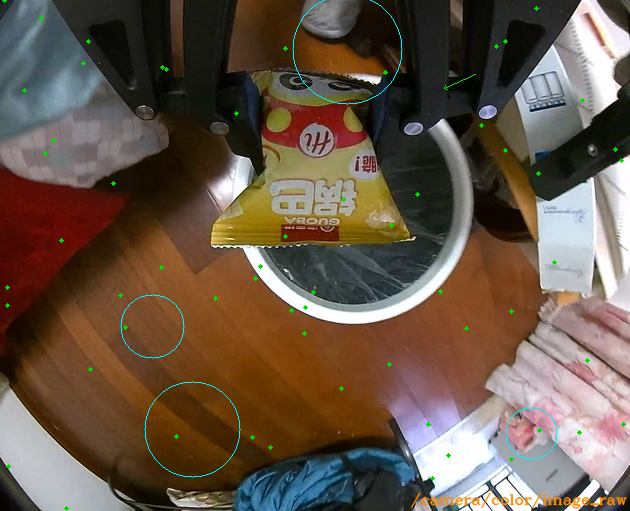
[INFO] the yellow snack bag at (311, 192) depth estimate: 0.088m
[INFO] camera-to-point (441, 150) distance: 0.243m
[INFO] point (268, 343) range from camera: 0.546m
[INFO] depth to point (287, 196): 0.089m
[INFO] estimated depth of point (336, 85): 0.078m
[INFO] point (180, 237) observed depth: 0.461m
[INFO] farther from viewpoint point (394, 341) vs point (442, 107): point (394, 341)
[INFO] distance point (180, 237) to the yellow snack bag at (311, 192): 0.459m
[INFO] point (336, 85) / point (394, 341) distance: 0.623m
